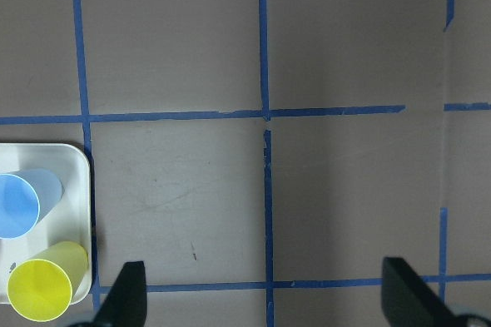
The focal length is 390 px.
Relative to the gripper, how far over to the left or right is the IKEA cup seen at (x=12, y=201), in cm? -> Approximately 29 centimeters to the left.
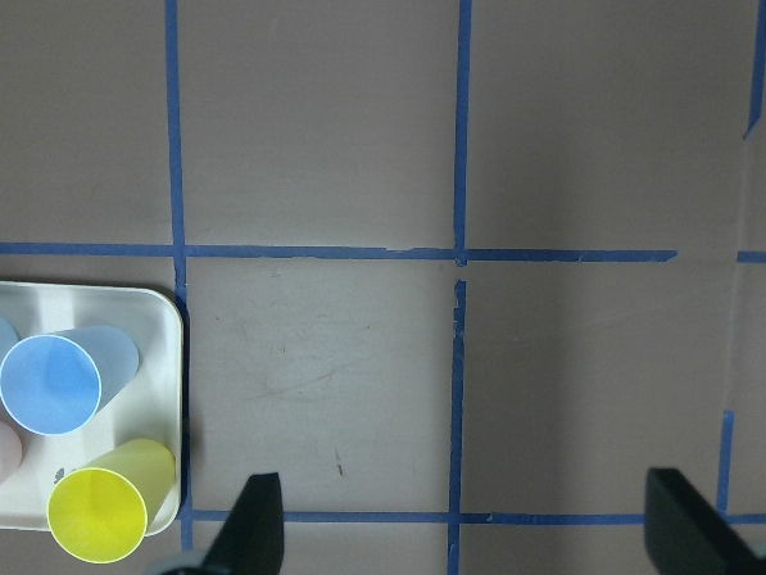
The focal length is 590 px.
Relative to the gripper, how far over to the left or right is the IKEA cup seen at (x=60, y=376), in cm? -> Approximately 30 centimeters to the left.
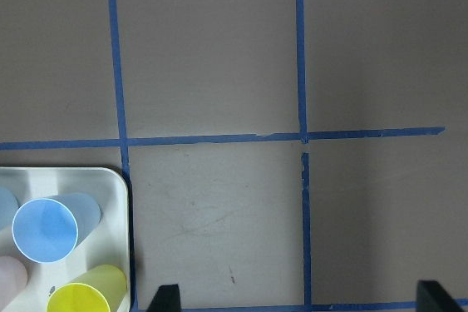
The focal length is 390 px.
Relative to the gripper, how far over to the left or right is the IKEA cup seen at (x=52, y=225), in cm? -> Approximately 29 centimeters to the left.
